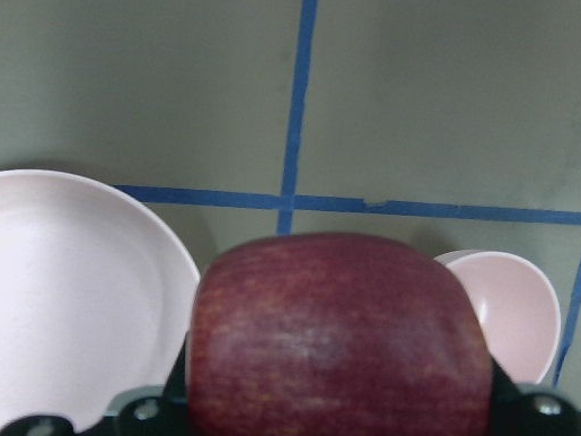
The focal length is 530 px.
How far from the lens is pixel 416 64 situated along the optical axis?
1.151ft

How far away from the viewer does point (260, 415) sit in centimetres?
10.5

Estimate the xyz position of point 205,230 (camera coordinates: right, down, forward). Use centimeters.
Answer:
(-5.5, 0.8, 34.2)

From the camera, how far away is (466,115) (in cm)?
36.5

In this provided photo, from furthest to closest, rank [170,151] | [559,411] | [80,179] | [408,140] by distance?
[408,140]
[170,151]
[80,179]
[559,411]

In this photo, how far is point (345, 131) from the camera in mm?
349

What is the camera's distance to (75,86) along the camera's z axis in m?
0.31

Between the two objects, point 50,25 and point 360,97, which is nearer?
point 50,25

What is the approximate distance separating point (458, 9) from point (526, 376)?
0.26 m

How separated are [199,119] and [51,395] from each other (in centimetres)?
20.1

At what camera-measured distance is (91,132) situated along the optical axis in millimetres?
317

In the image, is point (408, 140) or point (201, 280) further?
point (408, 140)

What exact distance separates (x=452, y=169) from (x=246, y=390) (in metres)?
0.30

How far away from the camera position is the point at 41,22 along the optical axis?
0.30 m

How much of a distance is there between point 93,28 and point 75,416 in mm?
243

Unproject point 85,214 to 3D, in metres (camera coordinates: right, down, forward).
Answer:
(-0.123, -0.002, 0.315)

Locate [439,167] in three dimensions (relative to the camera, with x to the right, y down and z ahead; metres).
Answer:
(0.104, -0.035, 0.369)

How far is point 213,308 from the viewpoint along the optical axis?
0.400ft

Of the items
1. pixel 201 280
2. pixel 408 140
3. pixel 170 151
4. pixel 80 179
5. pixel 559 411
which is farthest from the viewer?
pixel 408 140

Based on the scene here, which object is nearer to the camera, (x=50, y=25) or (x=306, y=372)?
(x=306, y=372)

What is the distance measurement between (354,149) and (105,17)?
0.17 meters

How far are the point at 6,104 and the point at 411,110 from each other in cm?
25.0

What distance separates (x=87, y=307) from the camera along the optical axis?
1.092 feet
